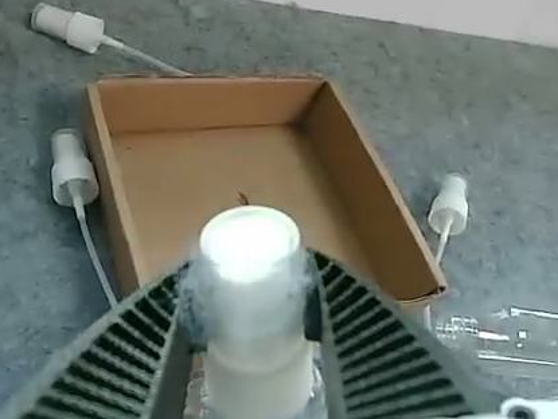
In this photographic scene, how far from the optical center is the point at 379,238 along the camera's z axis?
370mm

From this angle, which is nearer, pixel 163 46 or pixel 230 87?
pixel 230 87

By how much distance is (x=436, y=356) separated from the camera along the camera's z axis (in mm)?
99

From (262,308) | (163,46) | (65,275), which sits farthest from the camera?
(163,46)

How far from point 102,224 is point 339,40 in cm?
29.1

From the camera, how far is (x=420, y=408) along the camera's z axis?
0.293 ft

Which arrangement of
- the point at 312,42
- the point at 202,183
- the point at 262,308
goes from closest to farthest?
the point at 262,308 → the point at 202,183 → the point at 312,42

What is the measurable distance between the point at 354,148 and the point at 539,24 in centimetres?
38.2

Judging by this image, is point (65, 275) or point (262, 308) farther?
point (65, 275)

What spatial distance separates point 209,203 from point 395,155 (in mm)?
162

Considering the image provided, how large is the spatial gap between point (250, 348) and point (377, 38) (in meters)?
0.465

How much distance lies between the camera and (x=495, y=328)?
1.213 feet

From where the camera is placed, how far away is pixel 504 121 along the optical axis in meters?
0.519

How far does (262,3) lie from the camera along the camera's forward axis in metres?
0.517

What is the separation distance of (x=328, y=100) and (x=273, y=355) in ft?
0.985

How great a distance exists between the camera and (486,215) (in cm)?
43.0

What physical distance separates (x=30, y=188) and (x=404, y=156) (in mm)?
264

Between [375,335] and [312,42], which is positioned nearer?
[375,335]

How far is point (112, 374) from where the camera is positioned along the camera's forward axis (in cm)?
9.8

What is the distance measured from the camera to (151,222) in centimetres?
34.1

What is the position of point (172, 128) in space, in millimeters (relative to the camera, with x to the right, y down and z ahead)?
(-68, -52, 385)

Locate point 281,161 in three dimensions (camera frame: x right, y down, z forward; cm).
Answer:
(0.2, -3.2, 40.2)

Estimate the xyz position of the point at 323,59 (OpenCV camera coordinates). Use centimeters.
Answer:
(3.7, -12.3, 49.7)
